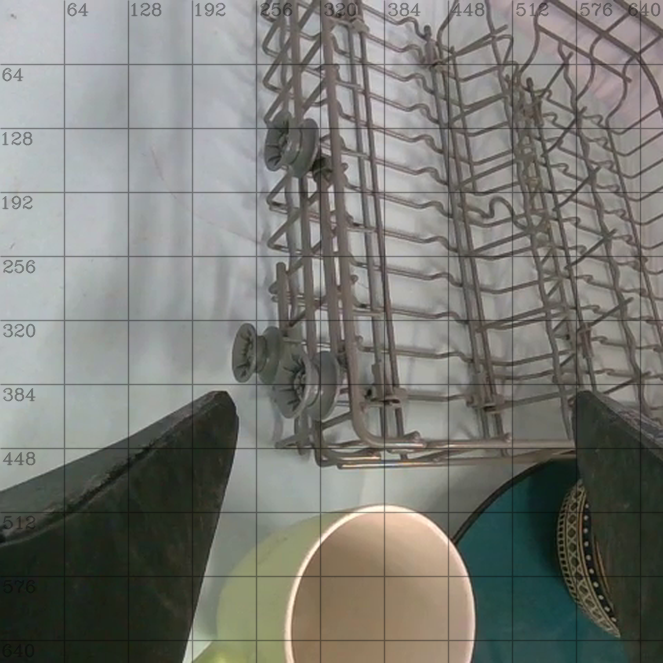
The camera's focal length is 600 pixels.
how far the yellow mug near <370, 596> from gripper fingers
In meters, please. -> 0.161 meters
